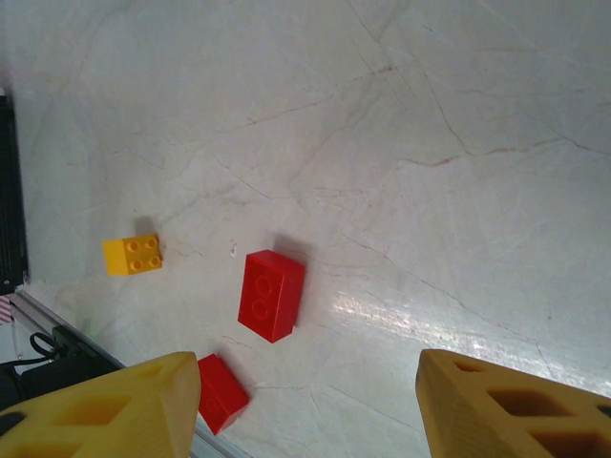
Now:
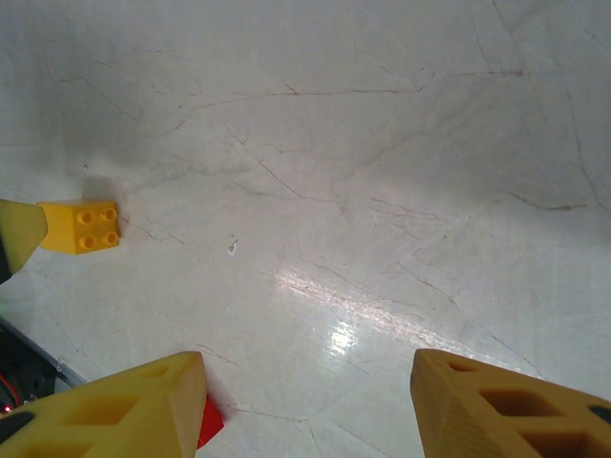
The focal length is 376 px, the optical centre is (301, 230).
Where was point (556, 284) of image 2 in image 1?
[454, 225]
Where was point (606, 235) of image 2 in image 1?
[479, 175]
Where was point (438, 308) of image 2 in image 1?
[378, 265]
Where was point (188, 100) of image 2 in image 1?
[190, 145]
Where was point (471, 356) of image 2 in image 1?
[410, 302]
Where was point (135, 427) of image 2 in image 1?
on the gripper
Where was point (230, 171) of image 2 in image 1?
[223, 191]
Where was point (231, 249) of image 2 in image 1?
[233, 251]
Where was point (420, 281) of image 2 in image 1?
[361, 246]
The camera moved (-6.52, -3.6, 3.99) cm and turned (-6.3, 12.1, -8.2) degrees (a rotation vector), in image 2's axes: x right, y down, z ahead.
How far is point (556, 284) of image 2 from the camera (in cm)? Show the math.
In image 1: (454, 225)
Lens distortion: small
Corrected for the turn = (454, 225) rotated by (6.3, -12.1, 8.2) degrees = (370, 200)
Disparity in x = 370 − 556 = -186 px
Pixels from centre = 370 − 301 = 69 px
Depth = (focal length × move right − pixels from centre × move ahead) / disparity = (376 × (-6.52) − 69 × 3.99) / (-186) = (-2451.52 − 275.31) / (-186) = -2726.83 / (-186) = 14.7 cm
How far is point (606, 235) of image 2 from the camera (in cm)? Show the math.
In image 1: (479, 175)
Lens distortion: small
Corrected for the turn = (479, 175) rotated by (6.3, -12.1, 8.2) degrees = (400, 157)
Disparity in x = 400 − 606 = -206 px
Pixels from centre = 400 − 301 = 99 px
Depth = (focal length × move right − pixels from centre × move ahead) / disparity = (376 × (-6.52) − 99 × 3.99) / (-206) = (-2451.52 − 395.01) / (-206) = -2846.53 / (-206) = 13.8 cm
